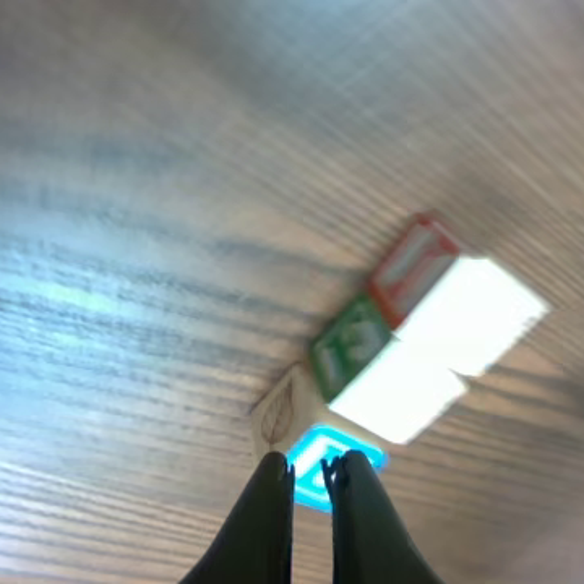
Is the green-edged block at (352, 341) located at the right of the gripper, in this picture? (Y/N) Y
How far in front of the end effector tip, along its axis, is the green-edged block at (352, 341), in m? Something like 0.067 m.
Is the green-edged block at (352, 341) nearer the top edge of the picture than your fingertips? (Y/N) Y.
